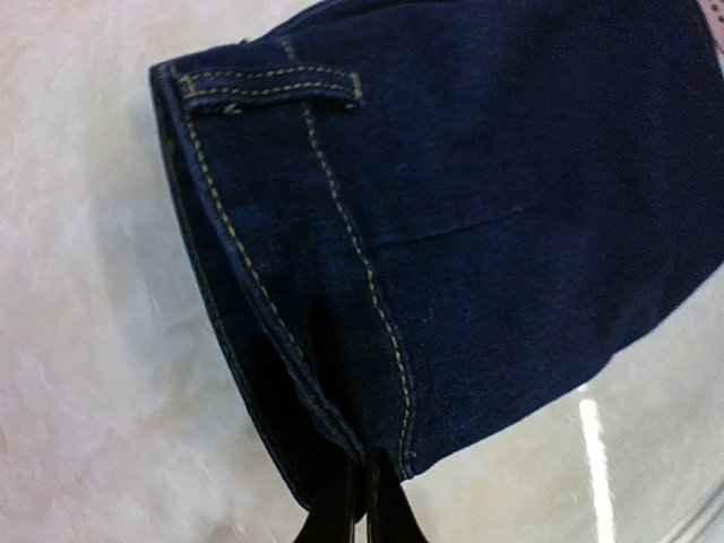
Which way and how far, on each of its three axes, should the hand travel to reach the denim at column 444, row 203? Use millimetres.
Right: 37 millimeters, up: 42 millimeters, forward: 102 millimeters
